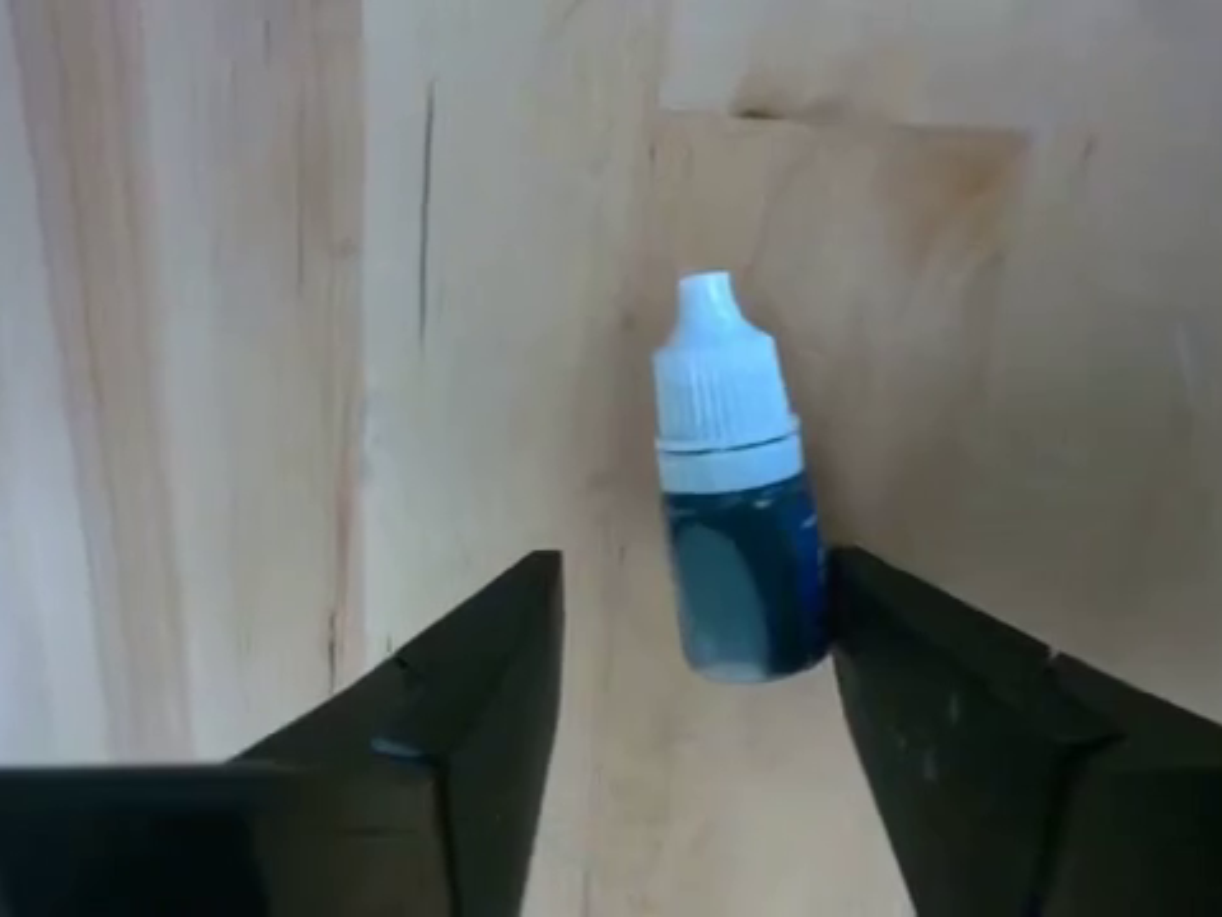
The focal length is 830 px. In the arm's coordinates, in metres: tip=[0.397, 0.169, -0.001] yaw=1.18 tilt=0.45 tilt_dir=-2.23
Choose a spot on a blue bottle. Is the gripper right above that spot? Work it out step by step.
Blue bottle: pixel (737, 505)
Where the gripper would land: (715, 597)
Error right in the image ≈ 0.007 m
Error up in the image ≈ 0.017 m
Image right, in the arm's axes = (cos(yaw), sin(yaw)) = (cos(1.18), sin(1.18)) = (0.381, 0.925)
Image up, in the arm's axes = (-sin(yaw), cos(yaw)) = (-0.925, 0.381)
Move = error right × image right + error up × image up = 0.007 × (0.381, 0.925) + 0.017 × (-0.925, 0.381) = (-0.013, 0.013) m
Target = tip + move = (0.397, 0.169) + (-0.013, 0.013) = (0.384, 0.182) m
Length of the move = √((-0.013)² + 0.013²) = 0.018 m
Lined up (within 0.02 m)? 0.018 < 0.02, so yes
